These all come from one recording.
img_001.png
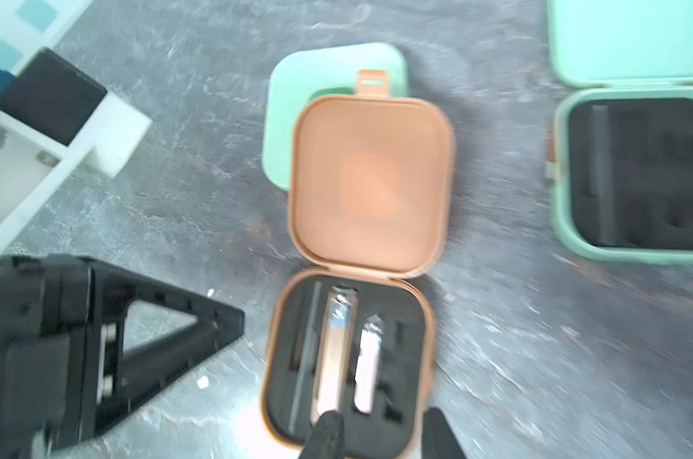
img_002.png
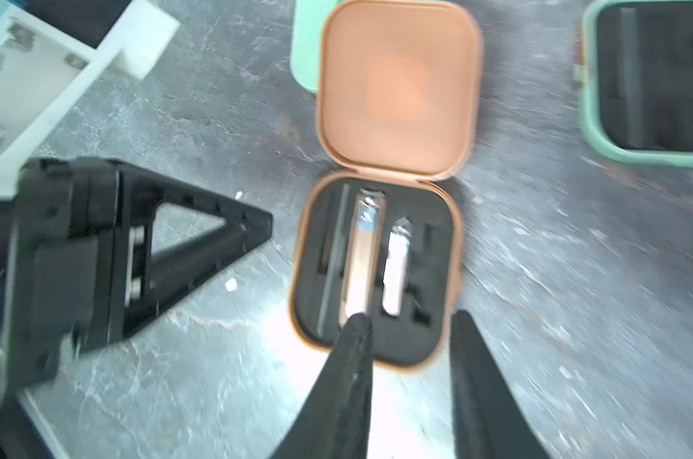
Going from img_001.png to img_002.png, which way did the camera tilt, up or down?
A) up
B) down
B
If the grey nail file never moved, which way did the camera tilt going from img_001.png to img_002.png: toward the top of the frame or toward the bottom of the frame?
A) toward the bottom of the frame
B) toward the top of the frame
A
